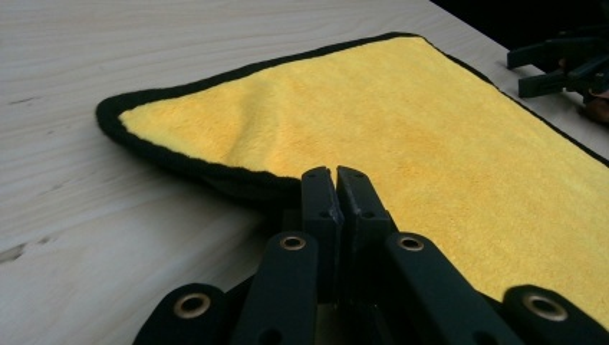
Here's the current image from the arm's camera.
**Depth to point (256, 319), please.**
5.0cm

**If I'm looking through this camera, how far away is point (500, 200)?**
21.9cm

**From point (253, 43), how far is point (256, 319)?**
25.2cm

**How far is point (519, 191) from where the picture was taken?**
23.3cm

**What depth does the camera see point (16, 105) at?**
15.2cm

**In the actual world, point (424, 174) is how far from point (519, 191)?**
8.4cm

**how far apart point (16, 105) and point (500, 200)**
29.3cm

